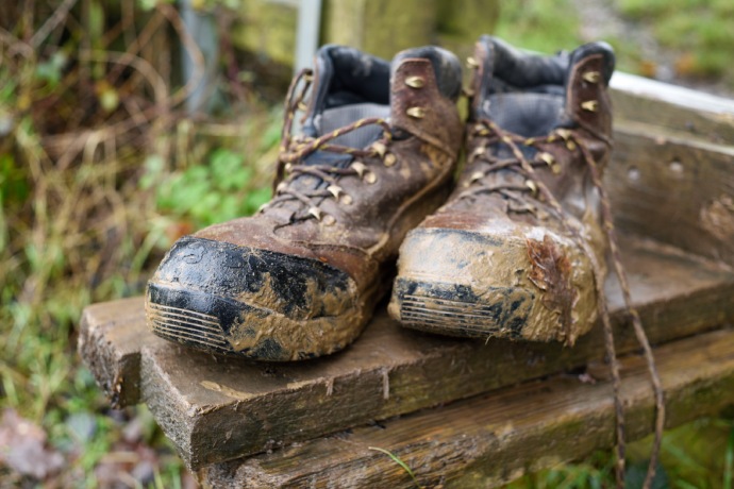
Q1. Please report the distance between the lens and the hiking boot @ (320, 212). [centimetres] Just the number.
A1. 61.7

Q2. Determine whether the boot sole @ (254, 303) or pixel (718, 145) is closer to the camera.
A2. boot sole @ (254, 303)

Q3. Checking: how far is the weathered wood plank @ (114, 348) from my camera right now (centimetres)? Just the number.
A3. 62.6

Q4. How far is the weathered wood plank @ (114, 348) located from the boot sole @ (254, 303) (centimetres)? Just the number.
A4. 11.1

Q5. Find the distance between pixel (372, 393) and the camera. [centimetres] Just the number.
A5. 61.4

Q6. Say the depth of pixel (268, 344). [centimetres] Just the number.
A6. 56.6

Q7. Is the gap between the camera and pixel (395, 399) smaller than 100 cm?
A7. yep

